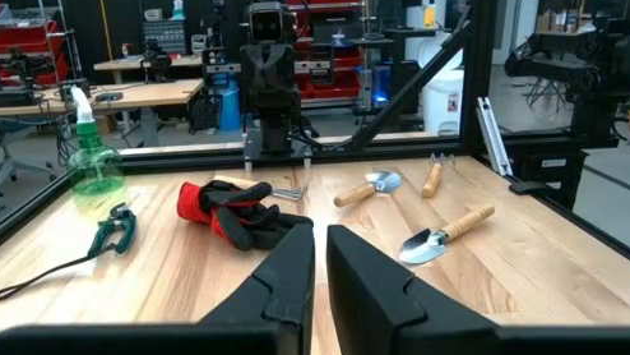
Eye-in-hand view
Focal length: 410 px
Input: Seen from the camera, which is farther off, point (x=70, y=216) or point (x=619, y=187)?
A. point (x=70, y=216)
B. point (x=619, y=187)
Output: B
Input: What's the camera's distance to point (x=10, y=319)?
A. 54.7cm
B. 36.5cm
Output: B
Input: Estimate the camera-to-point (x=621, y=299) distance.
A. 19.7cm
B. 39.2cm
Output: B
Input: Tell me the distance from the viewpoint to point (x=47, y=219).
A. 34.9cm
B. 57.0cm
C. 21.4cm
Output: B
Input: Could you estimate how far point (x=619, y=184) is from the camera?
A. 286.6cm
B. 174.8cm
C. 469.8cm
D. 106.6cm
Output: A
